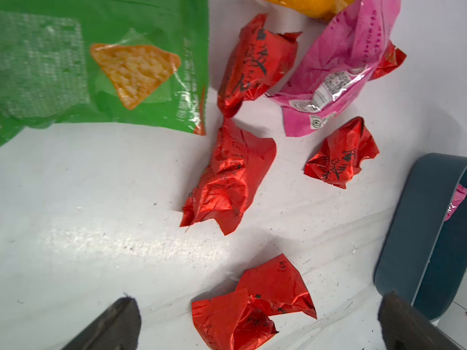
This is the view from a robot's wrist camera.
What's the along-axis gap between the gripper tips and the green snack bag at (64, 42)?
6.2 centimetres
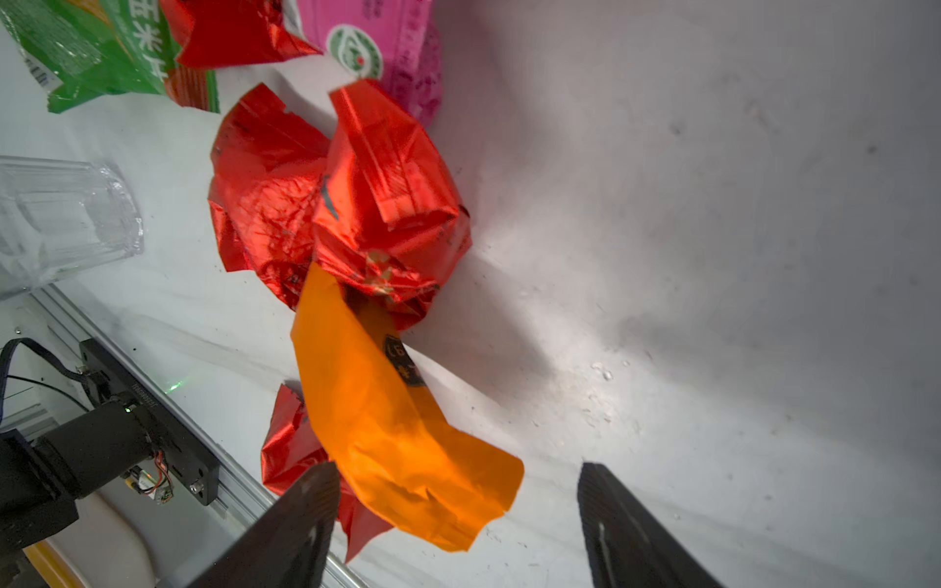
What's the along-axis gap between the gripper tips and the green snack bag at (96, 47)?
12.0 centimetres
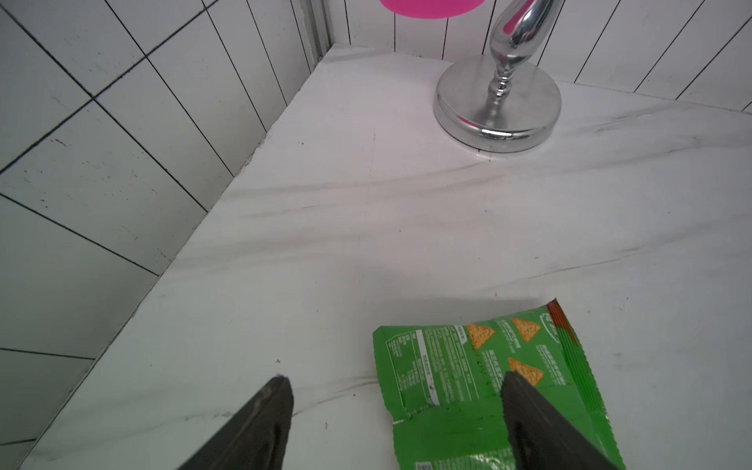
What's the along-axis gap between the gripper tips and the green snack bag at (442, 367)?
4.3 centimetres
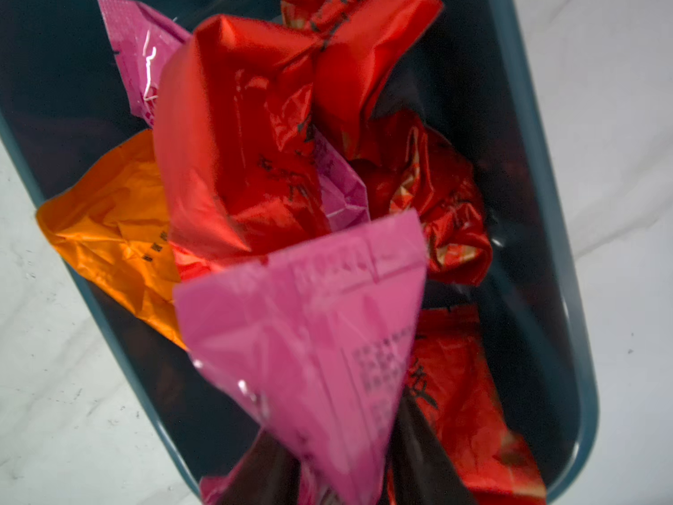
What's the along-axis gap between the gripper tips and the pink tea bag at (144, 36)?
6.0 centimetres
